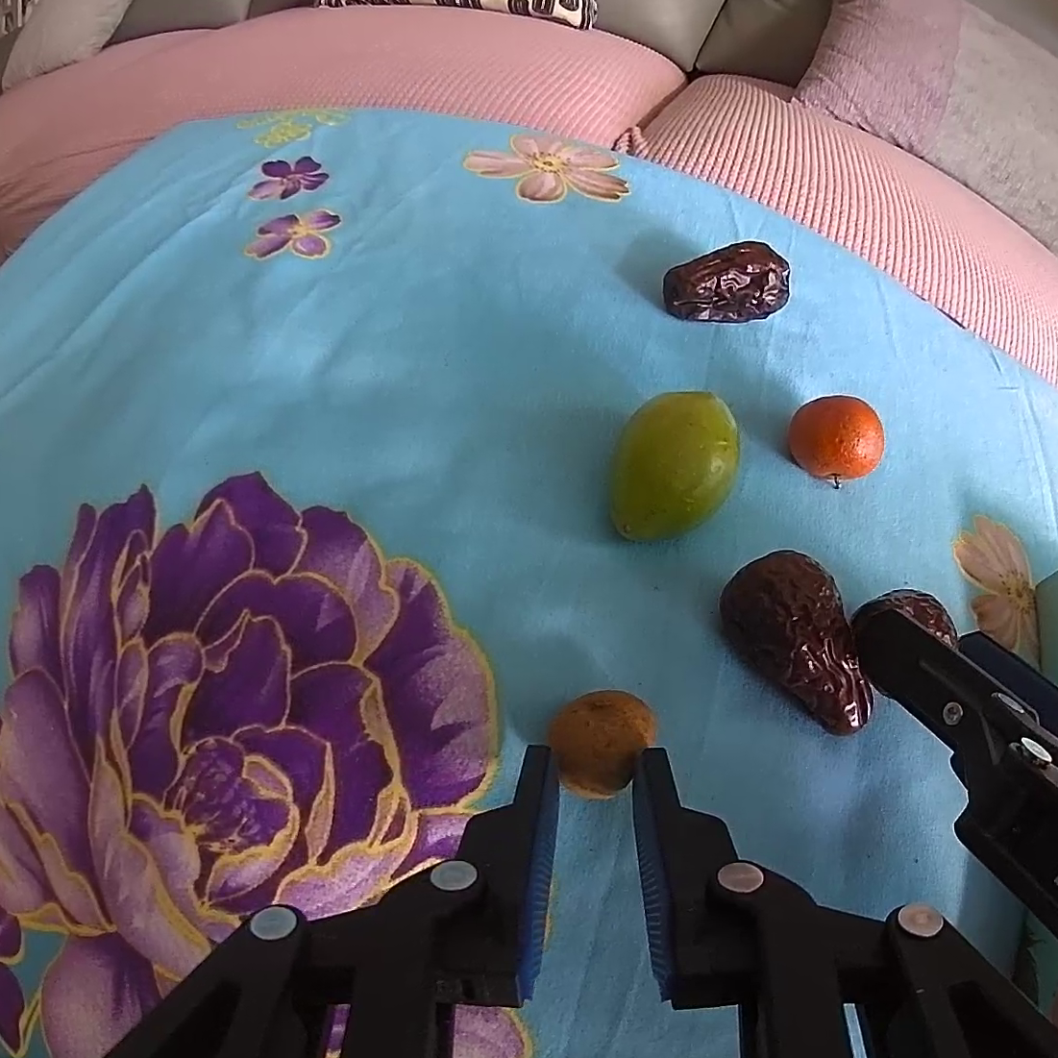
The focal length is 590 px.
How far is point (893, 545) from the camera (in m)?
0.199
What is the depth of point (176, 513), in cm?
13.8
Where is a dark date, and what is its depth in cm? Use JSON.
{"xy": [783, 618], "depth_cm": 14.2}
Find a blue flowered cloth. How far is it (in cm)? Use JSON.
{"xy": [223, 557], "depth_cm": 13.8}
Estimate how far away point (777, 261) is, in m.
0.202
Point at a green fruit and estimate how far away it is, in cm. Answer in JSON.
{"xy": [676, 449], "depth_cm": 15.5}
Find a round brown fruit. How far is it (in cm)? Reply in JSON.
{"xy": [597, 739], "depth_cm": 12.9}
